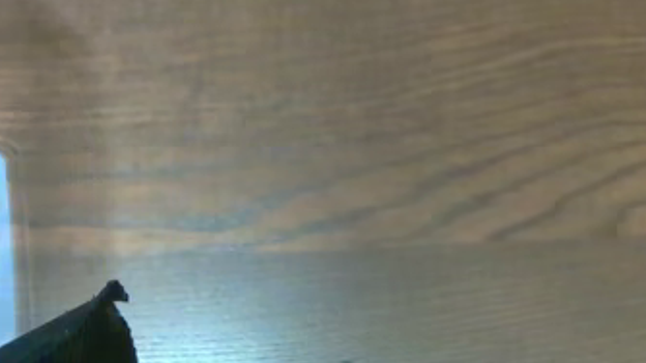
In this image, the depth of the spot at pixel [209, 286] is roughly 39.1 cm.
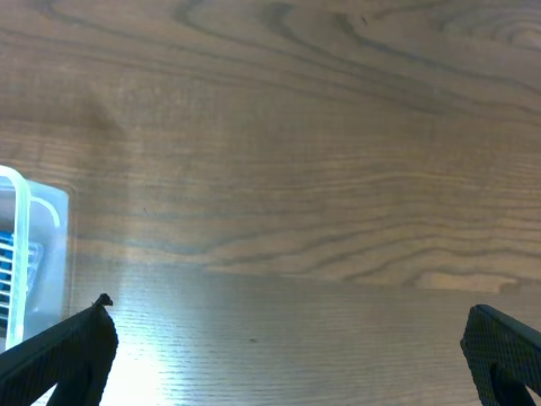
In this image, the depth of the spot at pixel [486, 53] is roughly 40.8 cm.
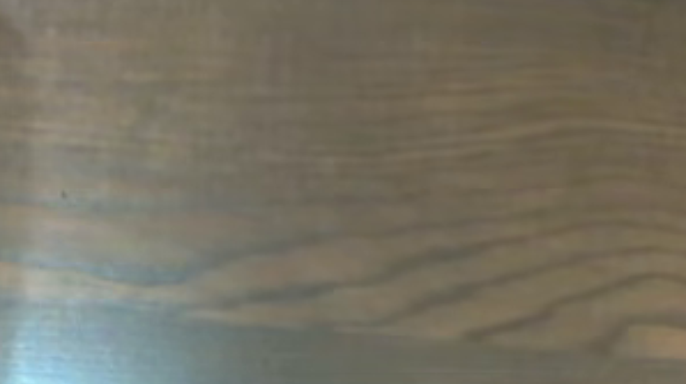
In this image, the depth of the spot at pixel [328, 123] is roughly 38.4 cm.
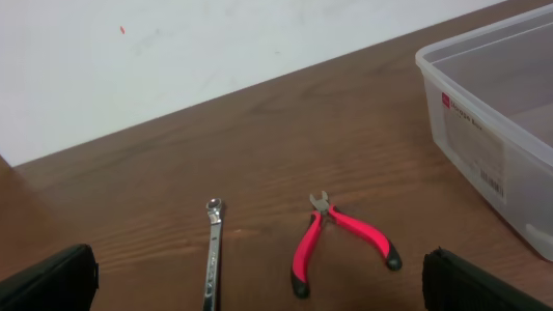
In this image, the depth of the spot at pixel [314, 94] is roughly 51.8 cm.
